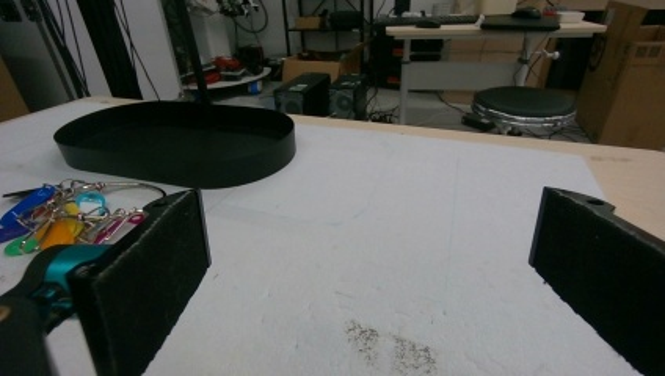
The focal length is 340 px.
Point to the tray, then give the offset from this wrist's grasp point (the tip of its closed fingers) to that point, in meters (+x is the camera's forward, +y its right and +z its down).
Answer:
[176, 144], offset (0.314, -0.204, -0.060)

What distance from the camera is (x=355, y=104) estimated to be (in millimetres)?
1863

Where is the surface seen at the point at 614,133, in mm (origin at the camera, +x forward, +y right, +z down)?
(1774, 1479, -282)

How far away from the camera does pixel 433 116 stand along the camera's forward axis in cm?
235.3

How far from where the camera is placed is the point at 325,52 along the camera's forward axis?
2808 millimetres

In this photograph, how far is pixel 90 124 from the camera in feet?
1.496

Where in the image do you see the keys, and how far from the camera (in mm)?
[66, 212], 278 mm

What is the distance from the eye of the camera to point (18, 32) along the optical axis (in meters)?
1.506

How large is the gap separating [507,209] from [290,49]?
3090 mm

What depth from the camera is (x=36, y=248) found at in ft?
0.849

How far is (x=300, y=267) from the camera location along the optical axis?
0.238 m

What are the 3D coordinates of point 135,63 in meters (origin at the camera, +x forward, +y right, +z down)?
(1.318, -0.765, -0.484)

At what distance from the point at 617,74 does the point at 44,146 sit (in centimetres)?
228.8

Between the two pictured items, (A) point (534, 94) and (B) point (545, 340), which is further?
(A) point (534, 94)

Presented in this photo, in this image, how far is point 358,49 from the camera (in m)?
2.693

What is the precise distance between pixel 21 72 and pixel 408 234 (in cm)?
211.8

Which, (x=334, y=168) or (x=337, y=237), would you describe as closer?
(x=337, y=237)

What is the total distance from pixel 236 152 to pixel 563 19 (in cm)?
149.7

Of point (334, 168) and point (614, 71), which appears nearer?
point (334, 168)
